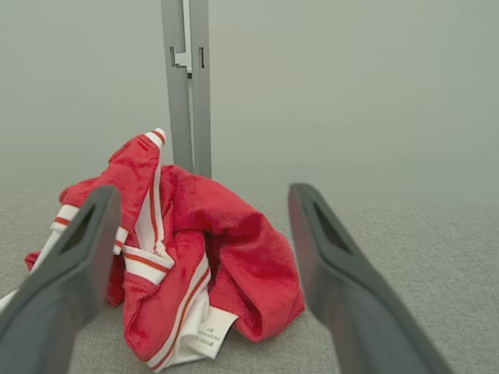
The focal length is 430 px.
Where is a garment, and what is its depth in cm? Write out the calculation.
Position in the image: (206, 277)
Opposite edges: (124, 321), (232, 191)
Apparent size = √((232 − 124)² + (321 − 191)²) = 169 px
True size ≈ 11.6 cm
Distance from the camera = focal length × true size / apparent size = 430 × 11.6 / 169 = 29.5 cm
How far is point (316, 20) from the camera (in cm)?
69.2
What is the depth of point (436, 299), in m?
0.321
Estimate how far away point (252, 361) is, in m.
0.275
